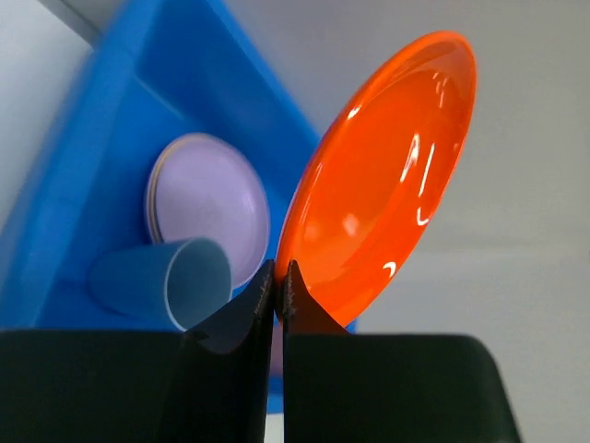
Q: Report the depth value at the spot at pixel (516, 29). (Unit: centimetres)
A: approximately 33.2 centimetres
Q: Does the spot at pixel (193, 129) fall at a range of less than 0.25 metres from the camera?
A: no
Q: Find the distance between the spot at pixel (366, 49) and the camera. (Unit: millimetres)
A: approximately 381 millimetres
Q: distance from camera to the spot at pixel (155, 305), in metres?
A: approximately 0.288 metres
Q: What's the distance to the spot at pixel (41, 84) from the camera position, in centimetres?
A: approximately 33.2 centimetres
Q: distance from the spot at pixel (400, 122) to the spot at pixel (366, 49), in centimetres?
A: approximately 23.9 centimetres
